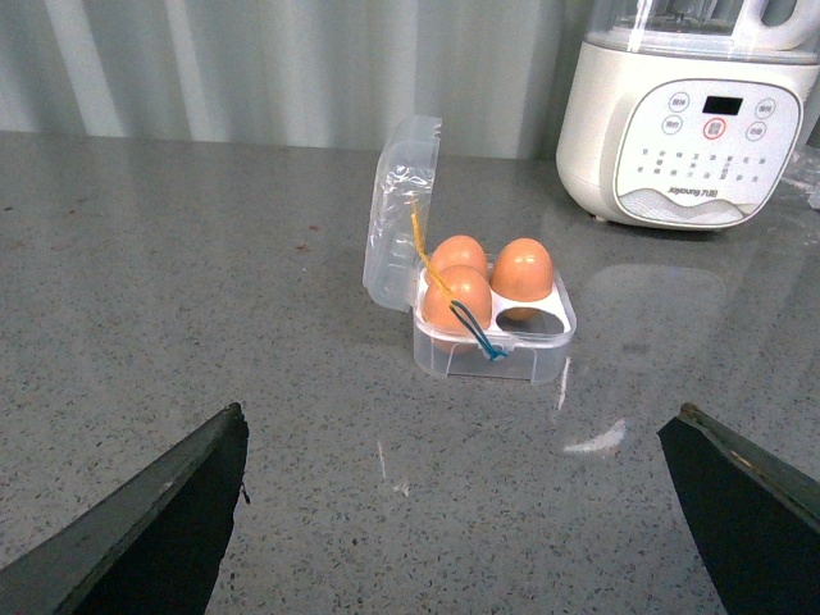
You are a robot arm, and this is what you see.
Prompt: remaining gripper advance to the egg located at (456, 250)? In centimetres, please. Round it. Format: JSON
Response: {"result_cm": 23}

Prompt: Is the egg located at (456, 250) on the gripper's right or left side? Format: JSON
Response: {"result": "right"}

